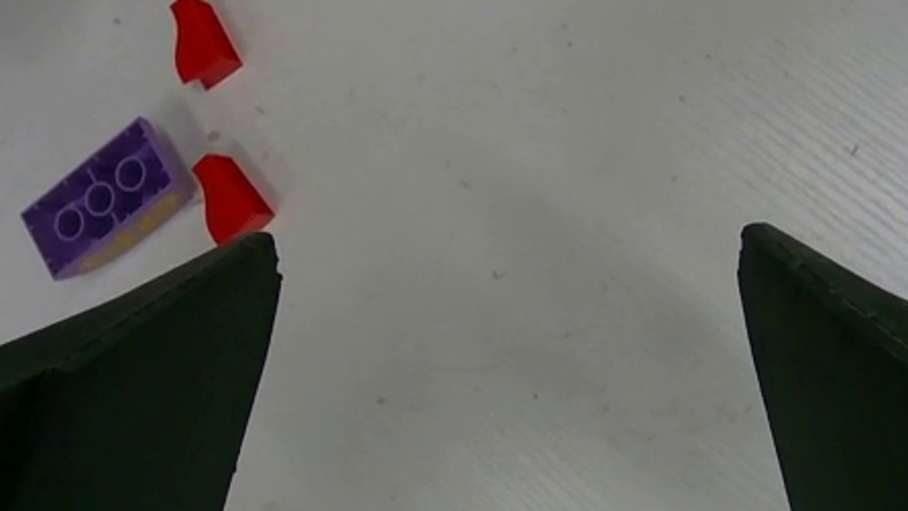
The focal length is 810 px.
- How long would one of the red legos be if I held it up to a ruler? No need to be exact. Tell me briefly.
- About 4 cm.
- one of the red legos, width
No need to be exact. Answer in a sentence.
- That'd be about 2 cm.
